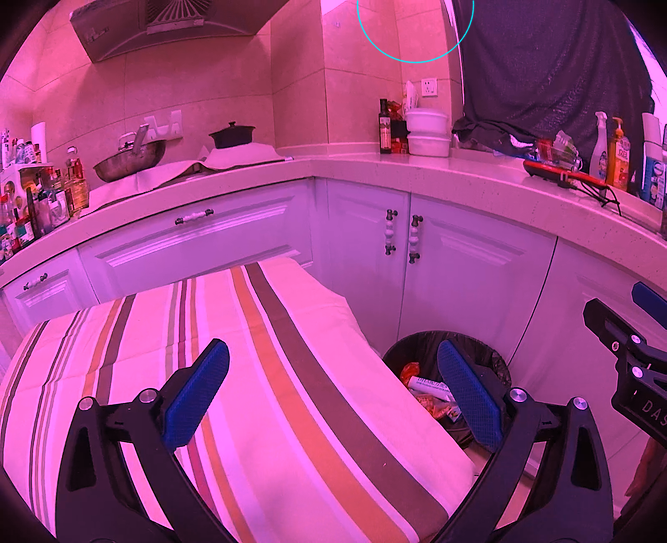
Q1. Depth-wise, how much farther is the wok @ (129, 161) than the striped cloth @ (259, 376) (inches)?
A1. roughly 12.8 inches

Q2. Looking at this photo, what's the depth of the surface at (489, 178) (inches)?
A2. roughly 14.9 inches

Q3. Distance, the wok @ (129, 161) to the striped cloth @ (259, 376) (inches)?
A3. roughly 32.4 inches

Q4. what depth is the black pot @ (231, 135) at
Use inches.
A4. roughly 33.1 inches

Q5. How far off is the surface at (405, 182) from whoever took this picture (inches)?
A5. roughly 20.6 inches

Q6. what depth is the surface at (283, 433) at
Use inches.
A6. roughly 7.9 inches

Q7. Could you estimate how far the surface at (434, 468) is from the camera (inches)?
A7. roughly 6.2 inches

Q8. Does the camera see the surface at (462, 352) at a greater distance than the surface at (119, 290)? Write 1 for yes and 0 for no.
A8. 0

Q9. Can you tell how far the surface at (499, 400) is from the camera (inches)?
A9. roughly 2.6 inches

